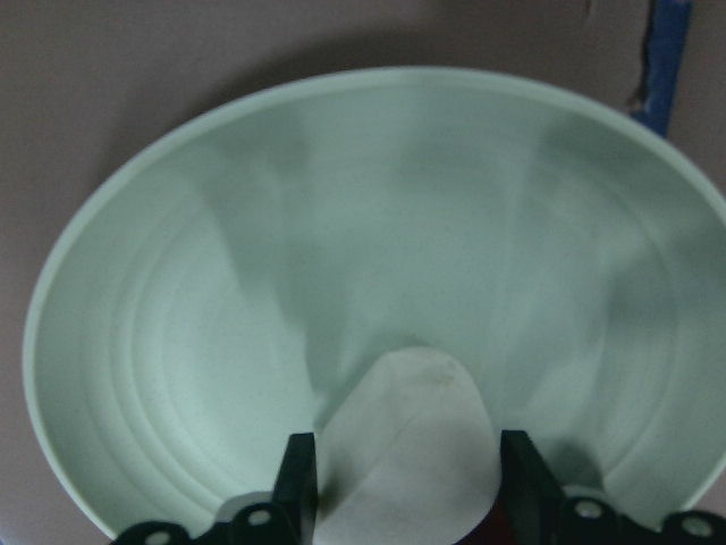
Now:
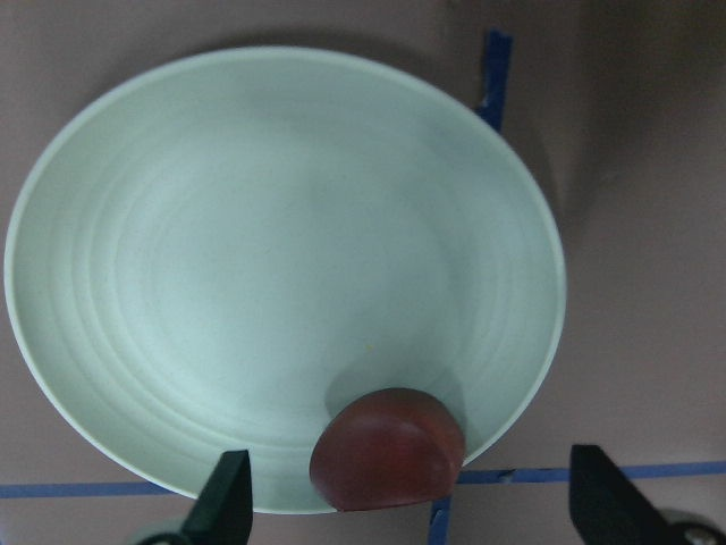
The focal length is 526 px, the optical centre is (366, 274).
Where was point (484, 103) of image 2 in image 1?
[647, 106]
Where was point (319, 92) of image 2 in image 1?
[418, 123]
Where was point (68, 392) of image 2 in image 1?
[125, 517]
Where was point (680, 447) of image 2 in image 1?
out of view
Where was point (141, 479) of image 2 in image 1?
out of view
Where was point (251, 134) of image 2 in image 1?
[322, 186]
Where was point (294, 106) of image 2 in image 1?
[381, 144]
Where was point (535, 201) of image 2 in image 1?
out of view
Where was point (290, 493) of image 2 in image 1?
out of view
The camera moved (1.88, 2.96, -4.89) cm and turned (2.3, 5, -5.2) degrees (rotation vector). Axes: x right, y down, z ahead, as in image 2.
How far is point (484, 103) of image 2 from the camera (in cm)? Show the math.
In image 1: (647, 106)
Lens distortion: small
Without the rotation = (647, 106) rotated by (-2.3, -5, 5.2) degrees = (600, 158)
Shift in x = 600 - 484 = 116 px
Pixels from centre = 600 - 366 = 234 px
Depth = (focal length * move right - pixels from centre * move ahead) / shift = (526 * 1.88 - 234 * (-4.89)) / 116 = (988.88 - (-1144.26)) / 116 = 2133.14 / 116 = 18.4 cm
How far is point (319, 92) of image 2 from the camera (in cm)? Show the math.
In image 1: (418, 123)
Lens distortion: small
Without the rotation = (418, 123) rotated by (-2.3, -5, 5.2) degrees = (384, 150)
Shift in x = 384 - 319 = 65 px
Pixels from centre = 384 - 366 = 18 px
Depth = (focal length * move right - pixels from centre * move ahead) / shift = (526 * 1.88 - 18 * (-4.89)) / 65 = (988.88 - (-88.02)) / 65 = 1076.9 / 65 = 16.6 cm
